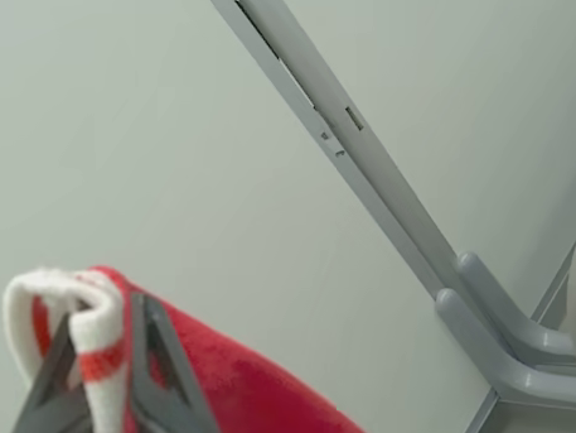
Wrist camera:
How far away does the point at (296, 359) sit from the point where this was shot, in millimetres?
759mm
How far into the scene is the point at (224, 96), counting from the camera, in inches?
29.5in
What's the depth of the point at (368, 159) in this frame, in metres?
0.880m
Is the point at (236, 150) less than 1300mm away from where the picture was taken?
Yes
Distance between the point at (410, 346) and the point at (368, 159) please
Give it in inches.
9.9in
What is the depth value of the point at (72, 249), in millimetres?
603mm
